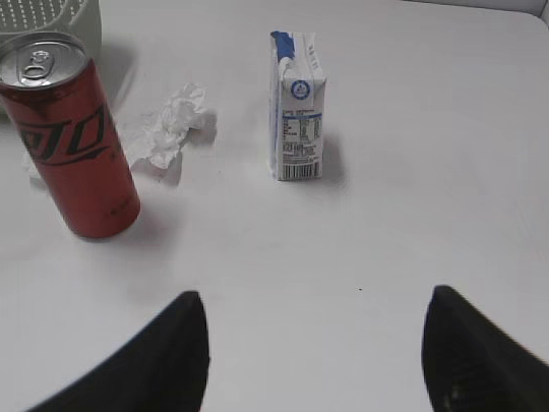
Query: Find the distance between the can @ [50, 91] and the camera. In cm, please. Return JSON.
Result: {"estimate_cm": 27.5}
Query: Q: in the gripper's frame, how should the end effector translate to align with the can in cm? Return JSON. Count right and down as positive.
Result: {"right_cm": -14.3, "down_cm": -2.6}
